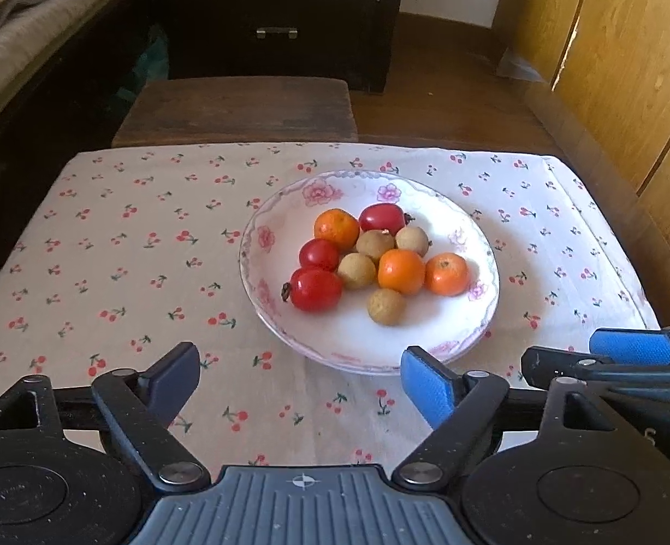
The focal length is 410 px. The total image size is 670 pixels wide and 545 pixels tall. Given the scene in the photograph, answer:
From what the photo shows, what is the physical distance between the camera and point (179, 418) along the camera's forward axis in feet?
0.74

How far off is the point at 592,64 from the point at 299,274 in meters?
0.93

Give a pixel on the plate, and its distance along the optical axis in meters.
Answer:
[478, 246], 0.300 meters

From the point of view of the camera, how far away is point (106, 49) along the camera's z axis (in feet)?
1.69

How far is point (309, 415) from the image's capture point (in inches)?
9.40

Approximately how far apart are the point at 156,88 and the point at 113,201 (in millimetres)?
221

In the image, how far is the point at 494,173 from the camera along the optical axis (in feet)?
1.33

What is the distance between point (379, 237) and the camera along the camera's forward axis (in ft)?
0.97

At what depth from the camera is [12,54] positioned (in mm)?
281

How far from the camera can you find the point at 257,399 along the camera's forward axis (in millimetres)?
241

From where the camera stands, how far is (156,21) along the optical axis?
2.353ft

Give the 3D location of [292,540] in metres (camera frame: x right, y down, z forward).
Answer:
(-0.005, 0.037, 0.047)

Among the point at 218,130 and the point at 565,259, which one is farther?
the point at 218,130

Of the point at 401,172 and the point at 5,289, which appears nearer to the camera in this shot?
the point at 5,289

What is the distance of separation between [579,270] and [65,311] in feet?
1.42

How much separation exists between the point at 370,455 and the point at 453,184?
27.2cm

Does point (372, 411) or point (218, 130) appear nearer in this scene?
point (372, 411)

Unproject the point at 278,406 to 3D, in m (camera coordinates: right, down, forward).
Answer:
(-0.034, 0.082, 0.240)

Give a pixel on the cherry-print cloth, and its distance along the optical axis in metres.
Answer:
(113, 270), 0.284 metres
